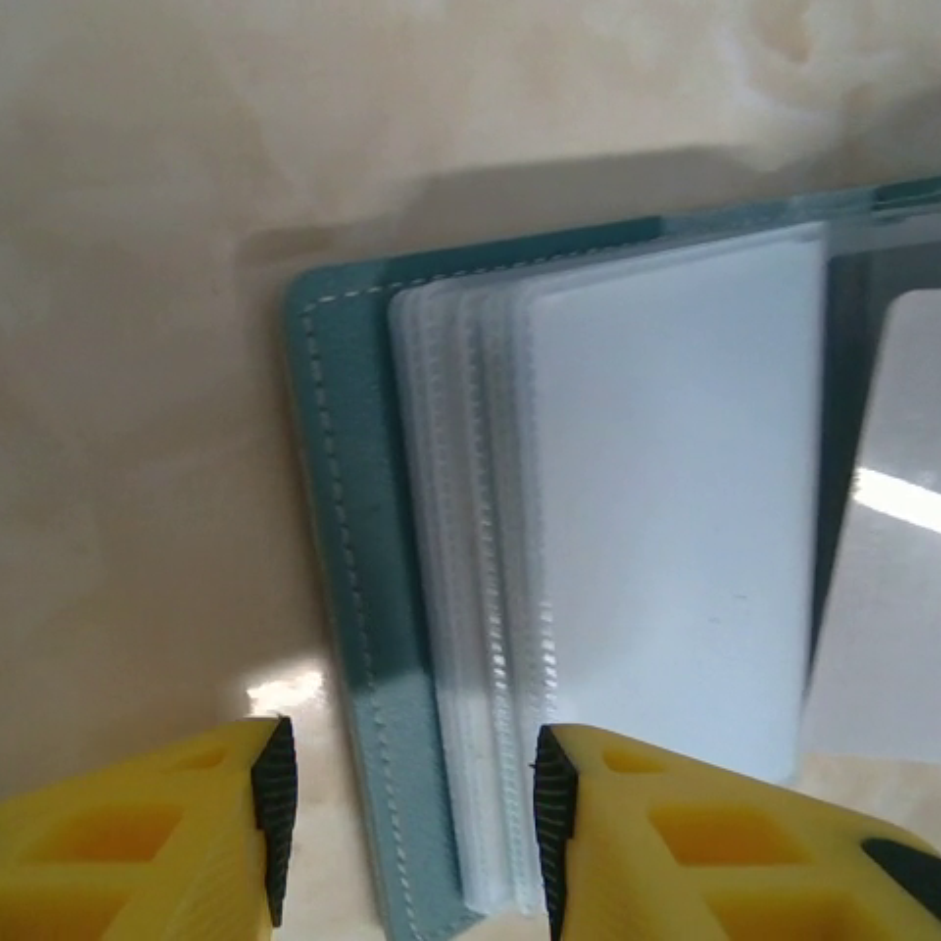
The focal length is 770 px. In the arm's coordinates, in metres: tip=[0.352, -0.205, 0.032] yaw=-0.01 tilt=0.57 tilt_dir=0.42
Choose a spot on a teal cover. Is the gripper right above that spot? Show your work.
Teal cover: at (338, 304)
Going straight down, the gripper lands at: (367, 708)
Error right in the image ≈ -0.004 m
Error up in the image ≈ 0.054 m
Image right, in the arm's axes = (cos(yaw), sin(yaw)) = (cos(-0.01), sin(-0.01)) = (1.000, -0.010)
Image up, in the arm's axes = (-sin(yaw), cos(yaw)) = (0.010, 1.000)
Move = error right × image right + error up × image up = -0.004 × (1.000, -0.010) + 0.054 × (0.010, 1.000) = (-0.003, 0.054) m
Goal = tip + move = (0.352, -0.205) + (-0.003, 0.054) = (0.349, -0.151) m
Distance to move = √((-0.003)² + 0.054²) = 0.054 m
Lined up (within 0.02 m)? 0.054 ≥ 0.02, so no
